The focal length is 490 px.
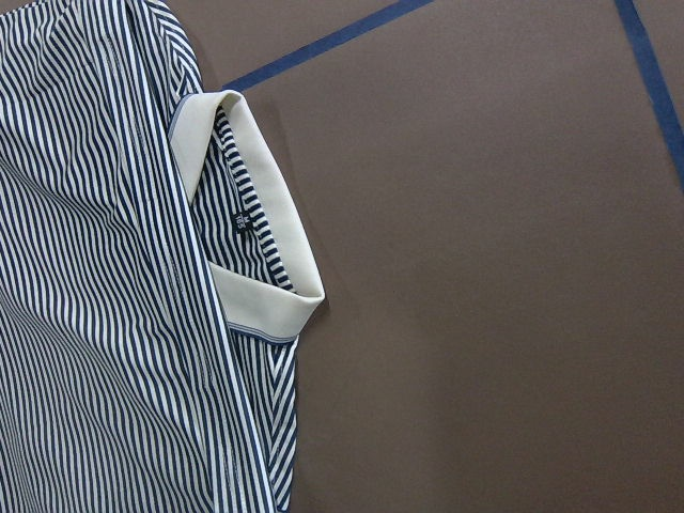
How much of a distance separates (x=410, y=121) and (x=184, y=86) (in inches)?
6.47

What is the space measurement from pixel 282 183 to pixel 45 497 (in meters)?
0.33

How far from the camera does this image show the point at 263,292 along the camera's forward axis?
1.087 feet

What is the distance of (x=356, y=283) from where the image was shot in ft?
1.06

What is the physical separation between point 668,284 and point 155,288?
0.33 metres

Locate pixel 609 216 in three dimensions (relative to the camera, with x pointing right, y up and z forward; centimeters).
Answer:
(15.1, 2.2, 28.0)

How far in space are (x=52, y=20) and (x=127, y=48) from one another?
0.287 feet

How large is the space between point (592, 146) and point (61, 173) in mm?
381

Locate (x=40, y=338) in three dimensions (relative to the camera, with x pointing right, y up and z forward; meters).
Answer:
(-0.245, -0.067, 0.398)

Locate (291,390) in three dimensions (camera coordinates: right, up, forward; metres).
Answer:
(-0.035, -0.090, 0.329)

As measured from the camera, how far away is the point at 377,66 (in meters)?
0.32

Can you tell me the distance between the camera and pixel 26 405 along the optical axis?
405mm

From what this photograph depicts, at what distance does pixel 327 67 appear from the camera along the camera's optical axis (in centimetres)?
33.1

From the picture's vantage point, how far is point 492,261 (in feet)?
0.98

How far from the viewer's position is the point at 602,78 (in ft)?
0.92

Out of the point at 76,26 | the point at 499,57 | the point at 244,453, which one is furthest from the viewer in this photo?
the point at 76,26

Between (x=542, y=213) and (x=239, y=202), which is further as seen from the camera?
(x=239, y=202)

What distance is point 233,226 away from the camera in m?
0.35

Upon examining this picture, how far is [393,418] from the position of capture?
0.32 metres

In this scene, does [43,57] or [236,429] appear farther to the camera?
[43,57]

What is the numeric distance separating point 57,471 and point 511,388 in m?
0.36

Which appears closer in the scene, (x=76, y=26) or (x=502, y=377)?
(x=502, y=377)

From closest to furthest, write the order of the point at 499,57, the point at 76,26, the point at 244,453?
the point at 499,57 → the point at 244,453 → the point at 76,26
